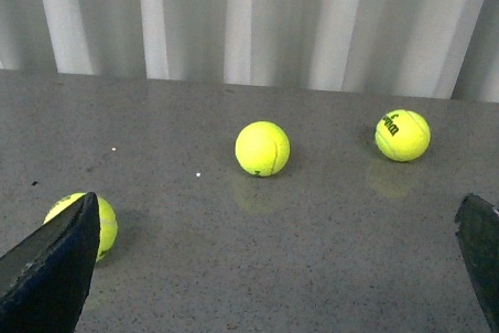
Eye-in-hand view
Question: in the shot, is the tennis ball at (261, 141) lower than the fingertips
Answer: No.

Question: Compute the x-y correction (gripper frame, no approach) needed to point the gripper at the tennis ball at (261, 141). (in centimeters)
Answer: Right by 2.3 cm, then down by 21.4 cm.

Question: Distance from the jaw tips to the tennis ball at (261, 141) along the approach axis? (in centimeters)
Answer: Around 36.2 cm.

